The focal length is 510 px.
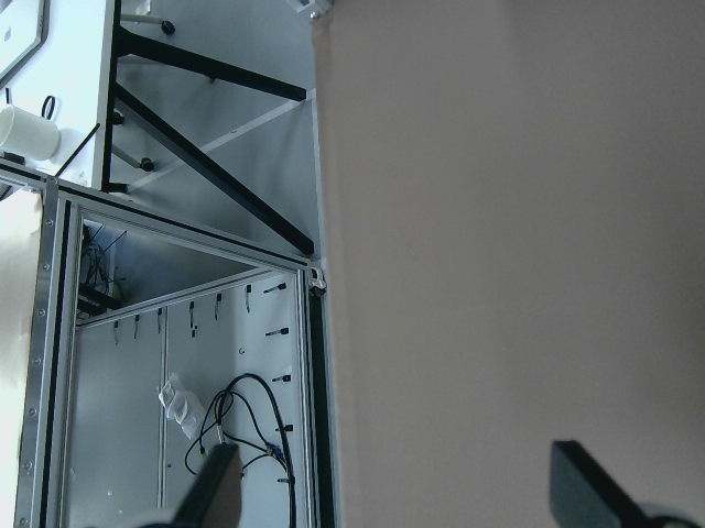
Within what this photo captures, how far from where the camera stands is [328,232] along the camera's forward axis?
545 mm

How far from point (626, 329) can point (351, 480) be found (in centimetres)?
25.6

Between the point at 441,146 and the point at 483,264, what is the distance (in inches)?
5.25

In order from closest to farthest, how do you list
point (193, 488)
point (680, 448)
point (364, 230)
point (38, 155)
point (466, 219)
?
point (193, 488) < point (680, 448) < point (466, 219) < point (364, 230) < point (38, 155)

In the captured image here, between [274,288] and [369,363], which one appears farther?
[274,288]

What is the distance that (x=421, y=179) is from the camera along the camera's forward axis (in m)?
0.498

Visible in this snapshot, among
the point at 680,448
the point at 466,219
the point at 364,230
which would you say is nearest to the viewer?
the point at 680,448

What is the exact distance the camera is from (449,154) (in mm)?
489

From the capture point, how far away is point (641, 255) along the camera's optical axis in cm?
36.7

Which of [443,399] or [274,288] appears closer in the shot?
[443,399]

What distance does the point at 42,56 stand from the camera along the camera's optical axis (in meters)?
1.268

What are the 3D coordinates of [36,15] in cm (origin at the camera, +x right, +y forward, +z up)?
(-78.6, 126.5, 62.5)

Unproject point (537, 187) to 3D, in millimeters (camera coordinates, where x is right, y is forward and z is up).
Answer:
(154, 429, 67)

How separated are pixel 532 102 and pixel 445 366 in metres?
0.246

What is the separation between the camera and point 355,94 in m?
0.587

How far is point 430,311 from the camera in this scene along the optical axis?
1.475 ft

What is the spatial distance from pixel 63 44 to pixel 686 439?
140.8cm

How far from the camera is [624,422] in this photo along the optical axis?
0.342 m

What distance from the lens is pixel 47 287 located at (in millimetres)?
854

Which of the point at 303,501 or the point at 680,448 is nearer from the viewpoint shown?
the point at 680,448

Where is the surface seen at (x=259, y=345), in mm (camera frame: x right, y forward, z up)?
(-276, 1513, -234)

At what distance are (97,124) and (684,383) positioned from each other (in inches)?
40.67

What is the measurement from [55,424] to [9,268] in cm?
30.3
